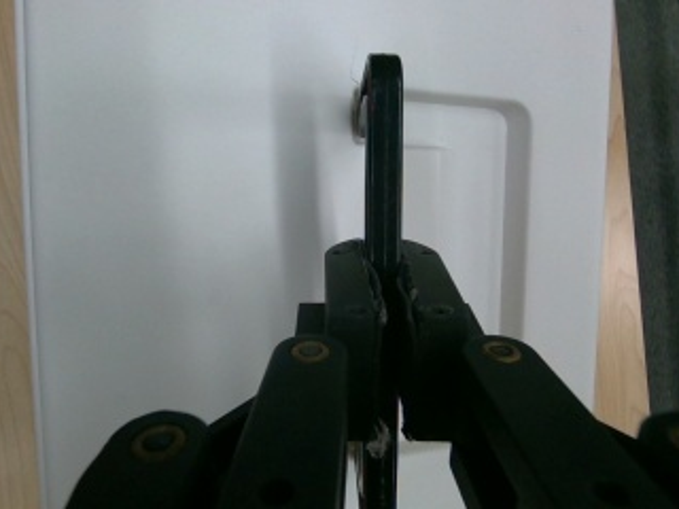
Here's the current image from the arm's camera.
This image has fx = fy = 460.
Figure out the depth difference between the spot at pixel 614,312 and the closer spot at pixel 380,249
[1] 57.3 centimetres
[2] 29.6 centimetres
2
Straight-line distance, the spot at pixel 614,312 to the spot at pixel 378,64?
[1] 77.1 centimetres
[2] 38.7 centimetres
2
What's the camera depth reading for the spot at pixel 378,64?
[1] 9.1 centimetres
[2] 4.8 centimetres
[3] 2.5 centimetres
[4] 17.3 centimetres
1
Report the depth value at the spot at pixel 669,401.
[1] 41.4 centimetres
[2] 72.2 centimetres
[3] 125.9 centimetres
3
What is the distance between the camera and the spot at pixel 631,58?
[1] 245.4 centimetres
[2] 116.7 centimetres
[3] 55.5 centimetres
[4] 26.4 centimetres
2
